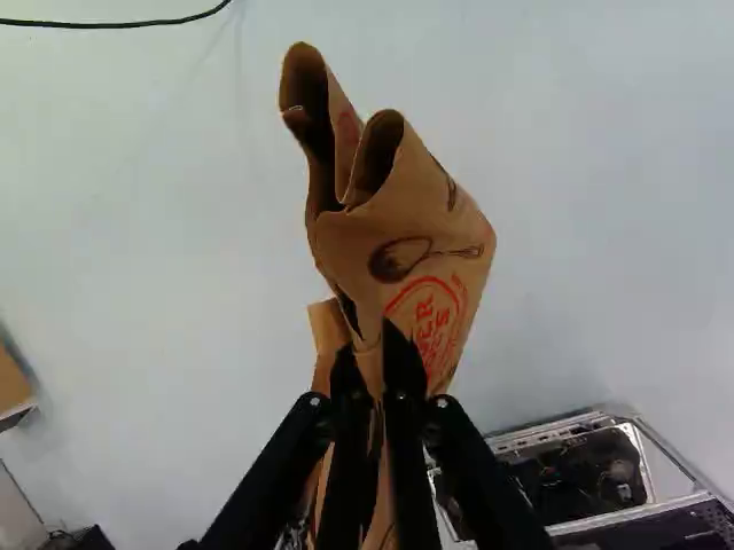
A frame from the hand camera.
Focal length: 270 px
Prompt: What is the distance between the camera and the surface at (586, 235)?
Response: Somewhere near 65.8 cm.

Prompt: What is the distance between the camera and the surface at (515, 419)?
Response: Somewhere near 76.3 cm.

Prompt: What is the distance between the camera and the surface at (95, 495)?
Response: Somewhere near 115.5 cm.

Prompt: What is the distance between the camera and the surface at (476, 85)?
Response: Somewhere near 64.8 cm.

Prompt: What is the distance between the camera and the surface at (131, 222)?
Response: Somewhere near 87.6 cm.

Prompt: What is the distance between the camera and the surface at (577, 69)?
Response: Somewhere near 60.7 cm.

